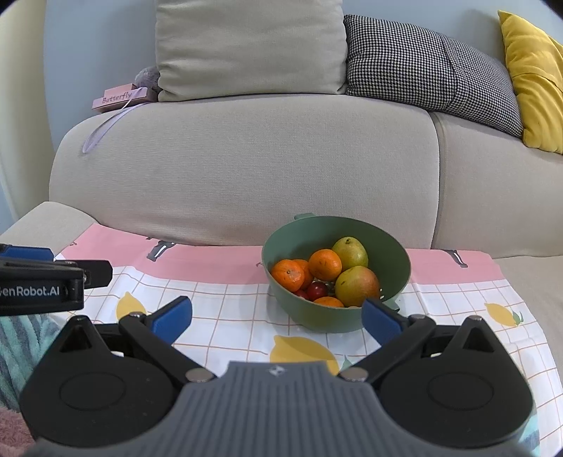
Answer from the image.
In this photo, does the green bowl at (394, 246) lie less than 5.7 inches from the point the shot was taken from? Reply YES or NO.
NO

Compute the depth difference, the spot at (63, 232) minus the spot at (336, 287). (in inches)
3.6 inches

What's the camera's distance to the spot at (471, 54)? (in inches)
14.2 inches

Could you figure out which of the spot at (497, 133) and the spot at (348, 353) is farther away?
the spot at (497, 133)

